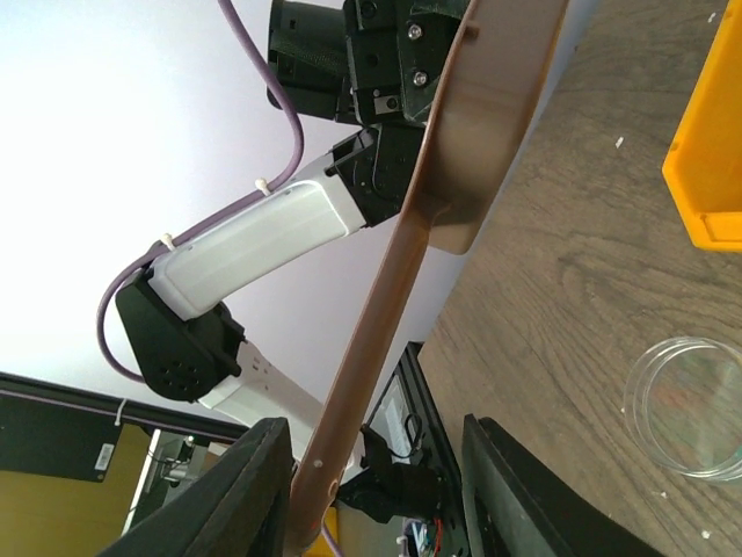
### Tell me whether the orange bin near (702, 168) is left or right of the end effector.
Easy: right.

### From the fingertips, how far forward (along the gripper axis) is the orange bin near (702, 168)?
Approx. 23.7 centimetres.

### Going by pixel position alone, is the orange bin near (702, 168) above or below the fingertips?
The orange bin near (702, 168) appears above the fingertips in the camera image.

